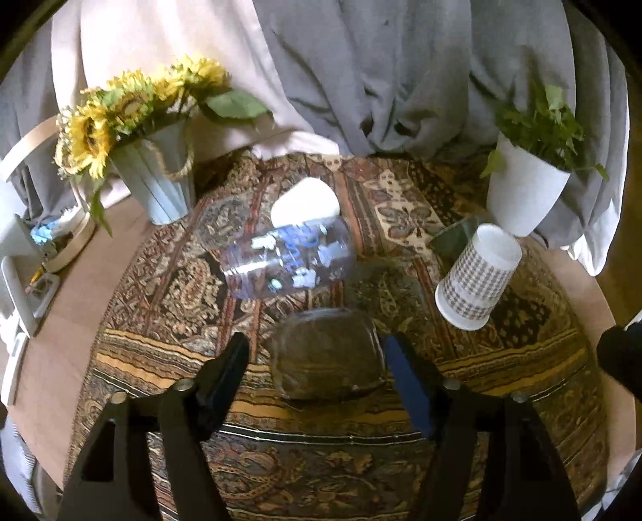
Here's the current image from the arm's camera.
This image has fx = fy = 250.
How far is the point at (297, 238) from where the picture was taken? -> About 21.8 cm
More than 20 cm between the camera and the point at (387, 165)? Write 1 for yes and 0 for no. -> 1
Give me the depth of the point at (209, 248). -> About 31.2 cm
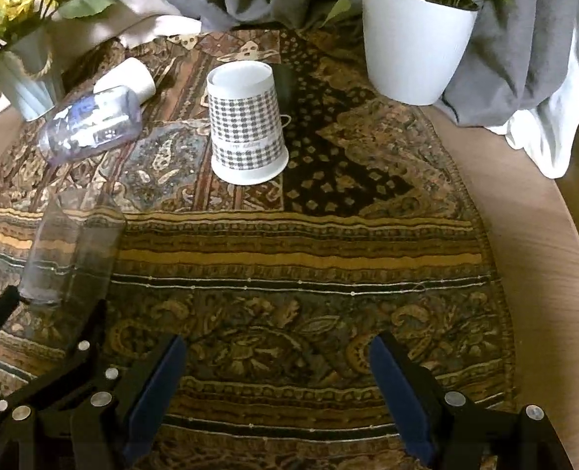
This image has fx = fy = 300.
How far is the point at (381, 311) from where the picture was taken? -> About 19.1 cm
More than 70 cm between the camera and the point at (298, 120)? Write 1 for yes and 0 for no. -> 0
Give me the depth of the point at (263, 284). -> About 20.3 cm
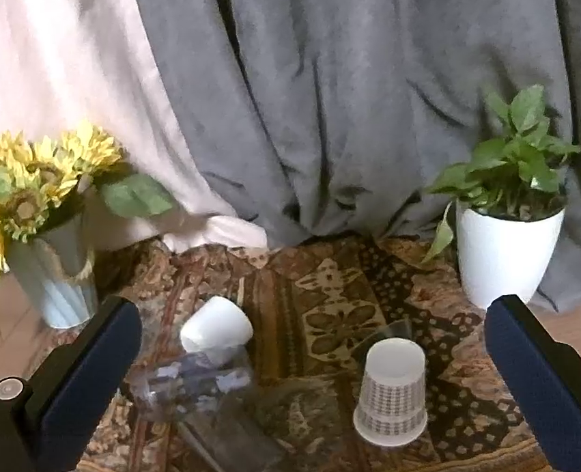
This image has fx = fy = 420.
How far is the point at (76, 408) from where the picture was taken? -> About 7.5 cm
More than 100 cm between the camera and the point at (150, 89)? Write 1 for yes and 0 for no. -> 0
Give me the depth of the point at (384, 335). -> About 47.4 cm
